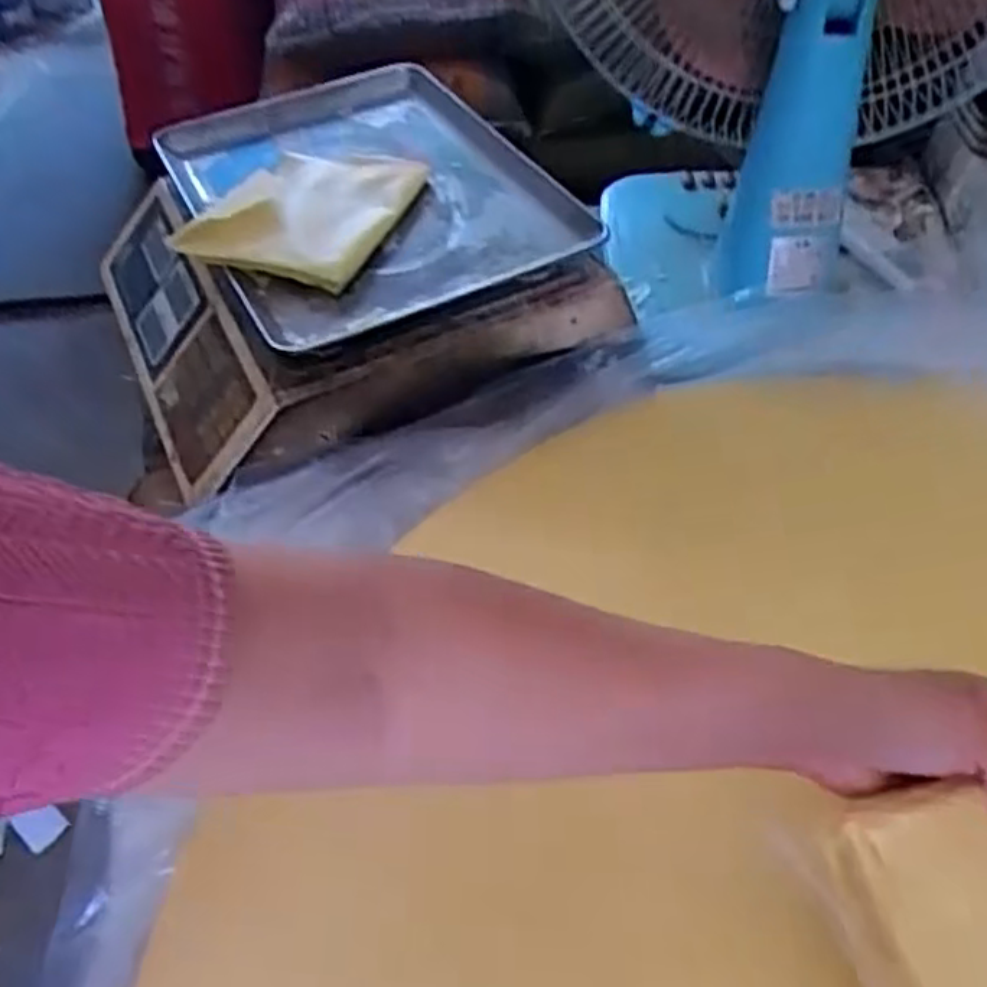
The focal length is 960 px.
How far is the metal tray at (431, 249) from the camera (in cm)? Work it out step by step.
Edge pixels: (250, 320), (580, 201)
Real size ≈ 25.2 cm
Size in pixels = √((580 - 250)² + (320 - 201)²) = 351 px
Distance from the camera = focal length · real size / size in pixels = 960 · 25.2 / 351 = 68.9 cm
